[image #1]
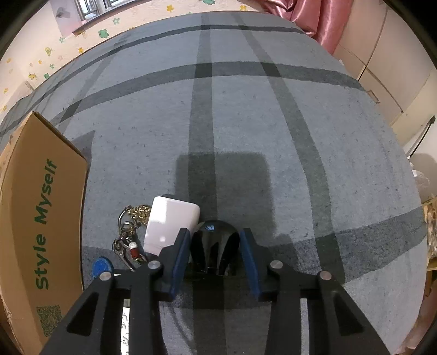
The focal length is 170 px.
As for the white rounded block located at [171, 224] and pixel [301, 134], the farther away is pixel [301, 134].
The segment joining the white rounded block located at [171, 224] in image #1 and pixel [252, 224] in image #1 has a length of 6.9 centimetres.
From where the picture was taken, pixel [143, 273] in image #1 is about 6.8 centimetres away.
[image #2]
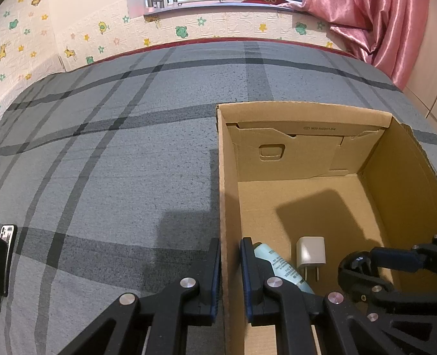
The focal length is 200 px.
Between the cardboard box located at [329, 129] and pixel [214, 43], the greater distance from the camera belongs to pixel [214, 43].
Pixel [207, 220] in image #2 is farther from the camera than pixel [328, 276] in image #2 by 5.9 centimetres.
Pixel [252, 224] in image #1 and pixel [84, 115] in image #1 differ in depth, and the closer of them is pixel [252, 224] in image #1.
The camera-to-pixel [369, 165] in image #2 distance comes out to 22.6 centimetres.
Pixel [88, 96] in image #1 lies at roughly 24.9 centimetres from the camera.
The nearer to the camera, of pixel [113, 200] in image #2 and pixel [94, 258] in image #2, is pixel [94, 258] in image #2.
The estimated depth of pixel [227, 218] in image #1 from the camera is 14.6 centimetres.
